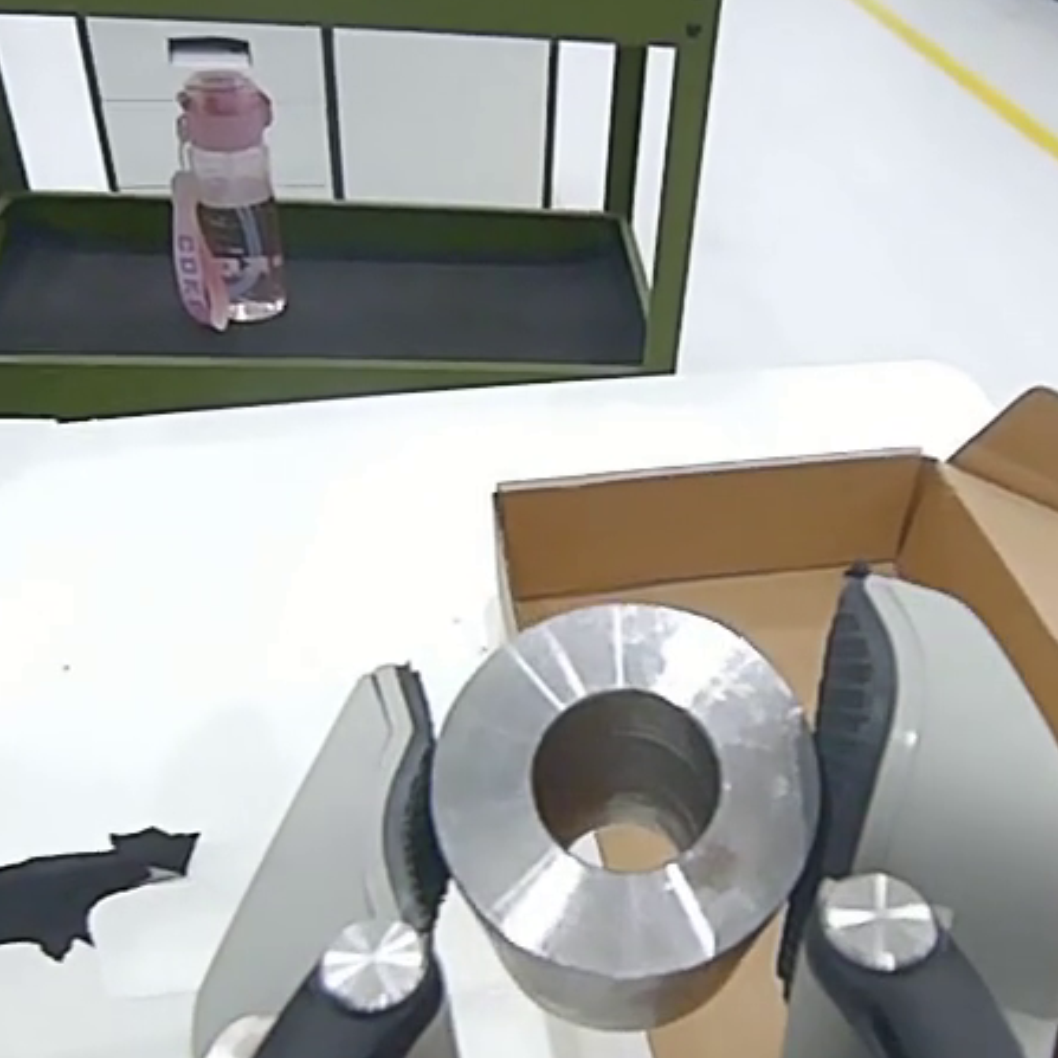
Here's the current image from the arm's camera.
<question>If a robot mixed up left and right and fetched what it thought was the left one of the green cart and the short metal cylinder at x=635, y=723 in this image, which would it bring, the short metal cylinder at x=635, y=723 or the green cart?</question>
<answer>The short metal cylinder.</answer>
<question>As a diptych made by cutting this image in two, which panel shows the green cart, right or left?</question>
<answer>Left.</answer>
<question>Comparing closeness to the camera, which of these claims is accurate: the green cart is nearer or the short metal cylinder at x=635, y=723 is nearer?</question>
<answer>The short metal cylinder is nearer.</answer>
